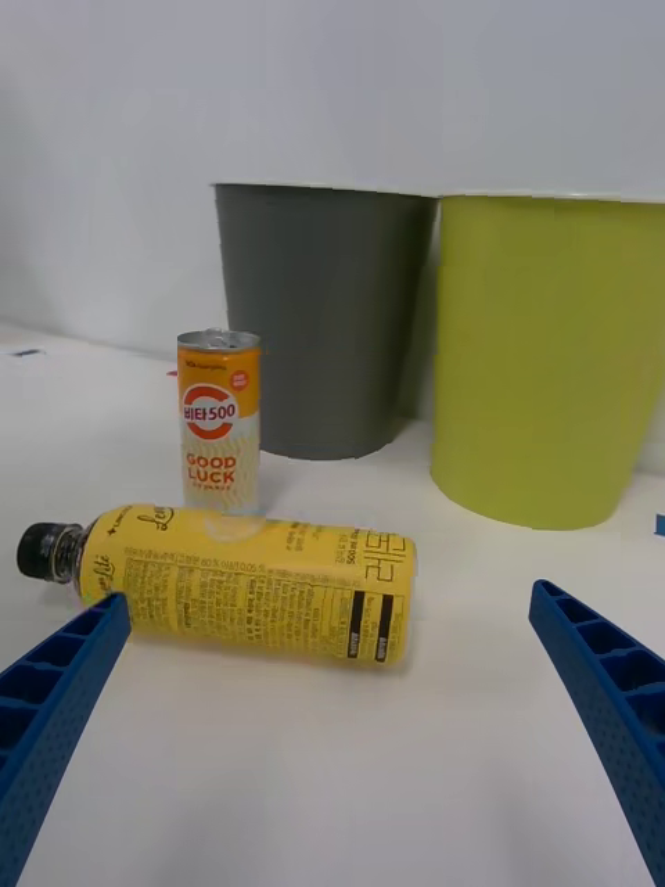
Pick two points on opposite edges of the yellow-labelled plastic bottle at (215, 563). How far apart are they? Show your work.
Real size ≈ 5.9 cm
Edges: (207, 636), (221, 515)
Size in the image = √((221 - 207)² + (636 - 515)²) = 122 px
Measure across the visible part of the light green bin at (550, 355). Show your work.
Real size ≈ 22.6 cm
Edges: (543, 527), (556, 200)
Size in the image = √((556 - 543)² + (527 - 200)²) = 327 px
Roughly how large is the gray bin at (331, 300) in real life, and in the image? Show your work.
Real size ≈ 22.5 cm
Edges: (309, 458), (327, 189)
Size in the image = √((327 - 309)² + (458 - 189)²) = 270 px
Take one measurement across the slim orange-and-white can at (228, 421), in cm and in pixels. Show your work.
Real size ≈ 4.9 cm
Edges: (180, 421), (258, 421)
Size in the image = 258 - 180 = 78 px
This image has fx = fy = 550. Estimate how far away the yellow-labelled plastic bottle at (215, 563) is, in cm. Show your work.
Distance from the camera = focal length × real size / size in the image = 550 × 5.9 / 122 = 26.6 cm
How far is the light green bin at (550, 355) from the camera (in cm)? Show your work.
Distance from the camera = focal length × real size / size in the image = 550 × 22.6 / 327 = 38.0 cm
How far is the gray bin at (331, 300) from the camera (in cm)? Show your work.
Distance from the camera = focal length × real size / size in the image = 550 × 22.5 / 270 = 45.8 cm
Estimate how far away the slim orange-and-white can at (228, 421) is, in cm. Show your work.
Distance from the camera = focal length × real size / size in the image = 550 × 4.9 / 78 = 34.6 cm
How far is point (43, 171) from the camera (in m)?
0.760
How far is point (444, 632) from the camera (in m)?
0.303
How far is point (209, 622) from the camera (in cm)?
26.0
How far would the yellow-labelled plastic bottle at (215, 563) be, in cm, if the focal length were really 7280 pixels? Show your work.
Distance from the camera = focal length × real size / size in the image = 7280 × 5.9 / 122 = 352.1 cm
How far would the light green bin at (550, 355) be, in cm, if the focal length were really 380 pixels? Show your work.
Distance from the camera = focal length × real size / size in the image = 380 × 22.6 / 327 = 26.3 cm
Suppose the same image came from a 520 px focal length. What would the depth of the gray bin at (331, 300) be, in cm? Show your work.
Distance from the camera = focal length × real size / size in the image = 520 × 22.5 / 270 = 43.3 cm
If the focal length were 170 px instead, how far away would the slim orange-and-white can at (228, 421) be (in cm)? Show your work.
Distance from the camera = focal length × real size / size in the image = 170 × 4.9 / 78 = 10.7 cm
